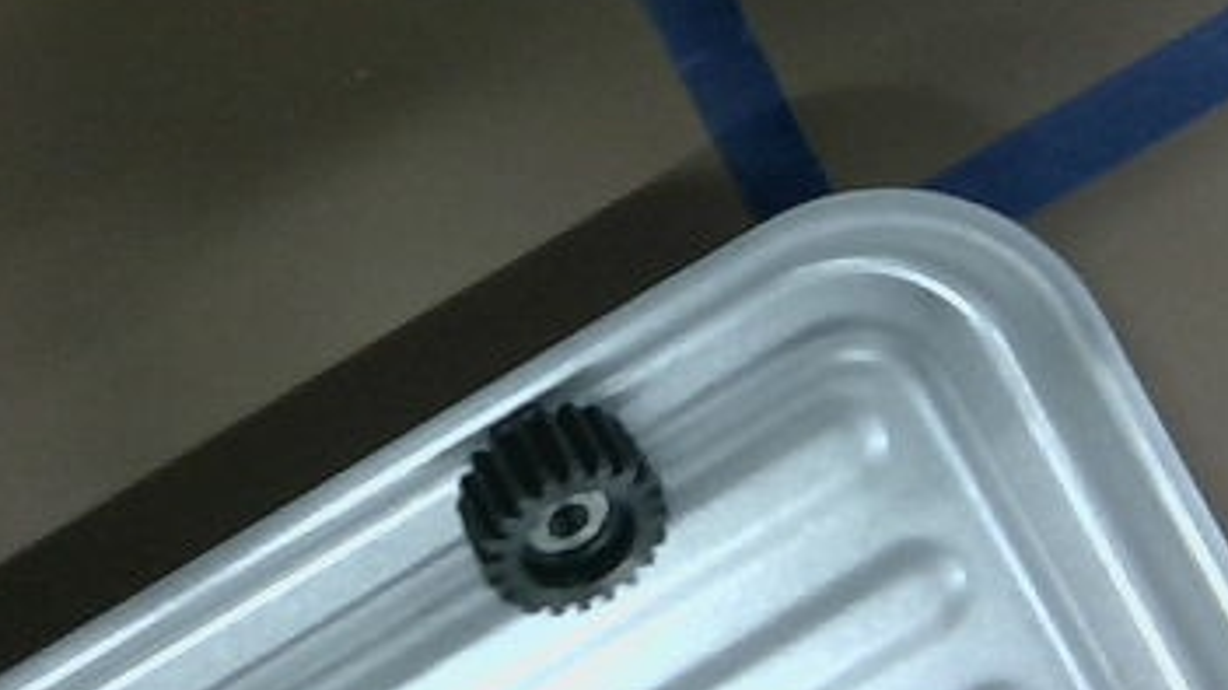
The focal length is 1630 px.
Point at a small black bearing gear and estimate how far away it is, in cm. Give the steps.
Pixel: (561, 499)
Edges: (516, 415), (606, 596)
Size in the image = sqrt((606 - 516)^2 + (596 - 415)^2) = 202 px
Actual size ≈ 2.3 cm
Distance = focal length * actual size / size in the image = 1630 * 2.3 / 202 = 18.6 cm
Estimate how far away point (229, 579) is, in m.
0.182
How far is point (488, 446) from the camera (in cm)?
17.8
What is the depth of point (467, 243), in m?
0.190
